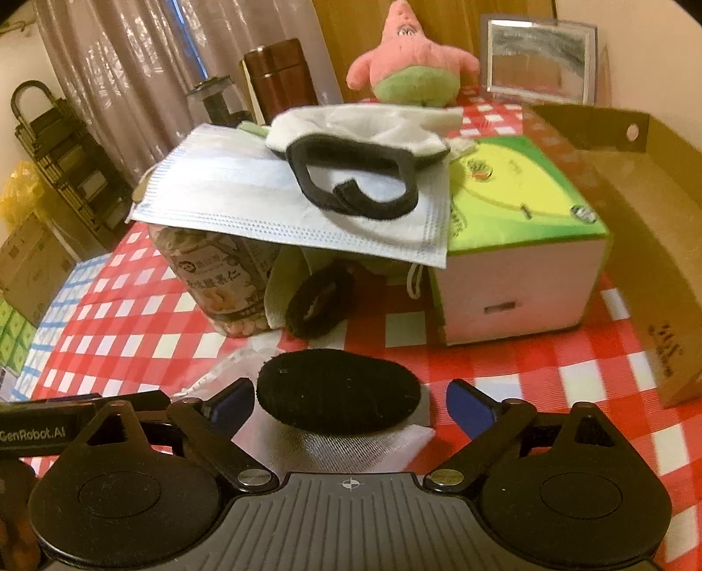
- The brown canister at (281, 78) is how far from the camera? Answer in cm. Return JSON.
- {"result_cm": 48.2}
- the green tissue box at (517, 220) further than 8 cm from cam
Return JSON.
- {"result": true}
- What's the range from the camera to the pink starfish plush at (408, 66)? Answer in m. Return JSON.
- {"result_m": 0.430}
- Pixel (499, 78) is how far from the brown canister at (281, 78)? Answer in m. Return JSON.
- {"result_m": 0.393}
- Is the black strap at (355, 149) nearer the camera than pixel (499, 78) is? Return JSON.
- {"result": true}
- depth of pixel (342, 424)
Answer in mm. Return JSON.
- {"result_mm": 146}
